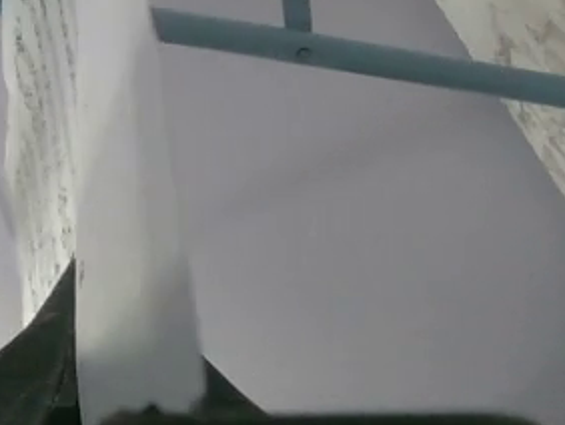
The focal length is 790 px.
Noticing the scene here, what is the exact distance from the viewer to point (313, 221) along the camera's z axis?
825mm

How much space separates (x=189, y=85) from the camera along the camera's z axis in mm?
842

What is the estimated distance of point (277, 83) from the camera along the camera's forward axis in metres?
0.827

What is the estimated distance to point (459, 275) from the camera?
2.637ft

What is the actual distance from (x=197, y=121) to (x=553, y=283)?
0.383 meters

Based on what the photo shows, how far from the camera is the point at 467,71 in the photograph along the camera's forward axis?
324mm

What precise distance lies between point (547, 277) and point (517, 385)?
0.107m

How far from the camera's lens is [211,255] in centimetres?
84.3

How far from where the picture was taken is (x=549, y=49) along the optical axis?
482 mm

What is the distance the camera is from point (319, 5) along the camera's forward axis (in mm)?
818

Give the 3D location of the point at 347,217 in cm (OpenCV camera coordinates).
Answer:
(6.2, 0.4, 81.9)

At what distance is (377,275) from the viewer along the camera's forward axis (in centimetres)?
81.6

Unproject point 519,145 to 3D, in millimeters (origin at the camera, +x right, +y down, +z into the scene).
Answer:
(221, -65, 790)

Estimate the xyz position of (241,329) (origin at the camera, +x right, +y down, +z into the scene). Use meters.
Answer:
(-0.046, 0.123, 0.840)

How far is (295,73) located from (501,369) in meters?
0.352

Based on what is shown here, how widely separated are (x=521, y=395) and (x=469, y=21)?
0.364m
